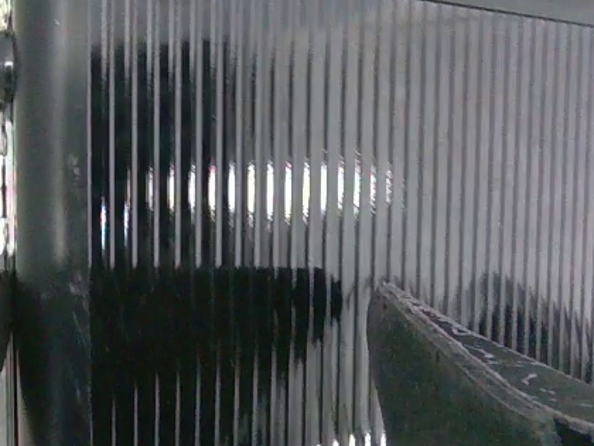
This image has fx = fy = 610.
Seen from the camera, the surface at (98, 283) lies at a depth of 13 centimetres.
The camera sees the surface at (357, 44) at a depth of 16 centimetres.
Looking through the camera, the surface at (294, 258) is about 15 centimetres away.
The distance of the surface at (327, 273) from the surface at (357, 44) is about 6 centimetres.
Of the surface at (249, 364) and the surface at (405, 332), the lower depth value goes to the surface at (405, 332).
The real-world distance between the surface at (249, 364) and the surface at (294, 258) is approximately 3 centimetres.
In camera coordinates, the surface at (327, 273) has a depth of 16 centimetres.
